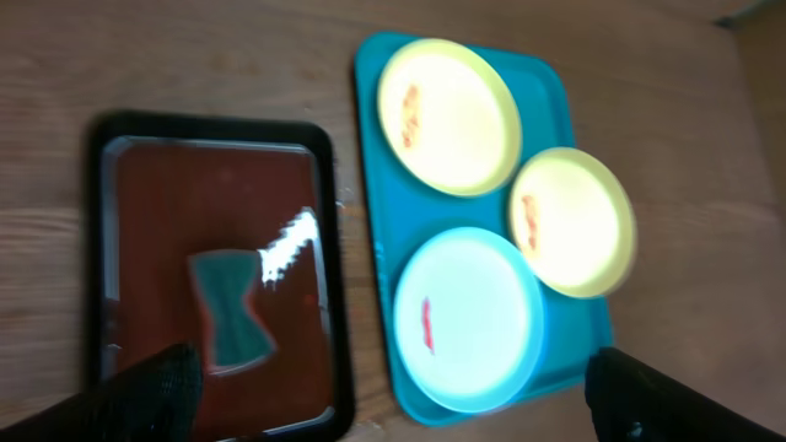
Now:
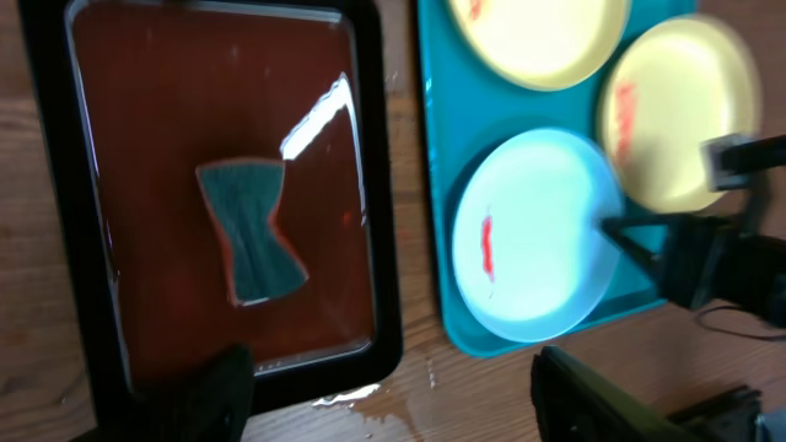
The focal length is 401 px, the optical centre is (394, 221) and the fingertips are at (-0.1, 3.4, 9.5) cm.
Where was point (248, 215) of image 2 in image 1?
[228, 294]
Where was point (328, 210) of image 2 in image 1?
[293, 294]
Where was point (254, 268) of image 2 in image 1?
[231, 337]
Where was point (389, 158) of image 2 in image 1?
[342, 250]
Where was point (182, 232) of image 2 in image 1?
[171, 310]
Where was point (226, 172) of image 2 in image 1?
[212, 259]
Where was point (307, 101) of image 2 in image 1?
[279, 209]
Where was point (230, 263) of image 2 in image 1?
[210, 334]
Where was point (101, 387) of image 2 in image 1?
out of view
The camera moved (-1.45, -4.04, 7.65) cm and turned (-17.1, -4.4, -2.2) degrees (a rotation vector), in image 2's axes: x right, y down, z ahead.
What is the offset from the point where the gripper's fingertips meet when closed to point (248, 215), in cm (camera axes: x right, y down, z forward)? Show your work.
Match in image 1: (228, 294)
Lens distortion: small
Without the rotation = (228, 294) rotated by (17.1, 4.4, 2.2) degrees = (264, 167)
Disparity in y = 167 - 215 = -48 px
Pixels from centre = 167 - 221 = -54 px
Depth = (focal length × move down - pixels from centre × move ahead) / disparity = (401 × (-4.04) - (-54) × 7.65) / (-48) = (-1620.04 - (-413.1)) / (-48) = -1206.94 / (-48) = 25.1 cm
Right of the camera = (x - centre x) × depth / focal length = (248 - 394) × 25.1 / 401 = -9.1 cm
Down from the camera = (y - centre y) × depth / focal length = (215 - 221) × 25.1 / 401 = -0.4 cm
Offset = (right, down, depth) - fingertips = (-9.1, -0.4, 25.1) - (-0.1, 3.4, 9.5) = (-9.0, -3.8, 15.6) cm
Would closing now pinch that exact spot? no
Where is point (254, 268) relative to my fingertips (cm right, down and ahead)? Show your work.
Match in image 1: (231, 337)
Lens distortion: small
Without the rotation = (231, 337) rotated by (17.1, 4.4, 2.2) degrees = (269, 208)
Disparity in y = 208 - 268 = -60 px
Pixels from centre = 208 - 221 = -13 px
Depth = (focal length × move down - pixels from centre × move ahead) / disparity = (401 × (-4.04) - (-13) × 7.65) / (-60) = (-1620.04 - (-99.45)) / (-60) = -1520.59 / (-60) = 25.3 cm
Right of the camera = (x - centre x) × depth / focal length = (254 - 394) × 25.3 / 401 = -8.8 cm
Down from the camera = (y - centre y) × depth / focal length = (268 - 221) × 25.3 / 401 = 3.0 cm
Offset = (right, down, depth) - fingertips = (-8.8, 3.0, 25.3) - (-0.1, 3.4, 9.5) = (-8.7, -0.4, 15.8) cm
Would closing now pinch that exact spot? no
